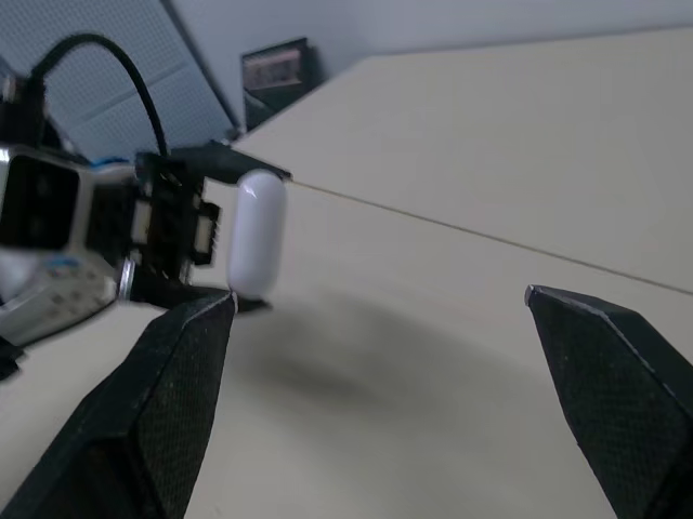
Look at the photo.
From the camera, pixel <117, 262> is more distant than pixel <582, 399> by 124 mm.
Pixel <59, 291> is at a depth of 249 mm.
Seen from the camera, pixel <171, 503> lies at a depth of 66 mm.
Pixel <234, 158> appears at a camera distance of 194 mm.
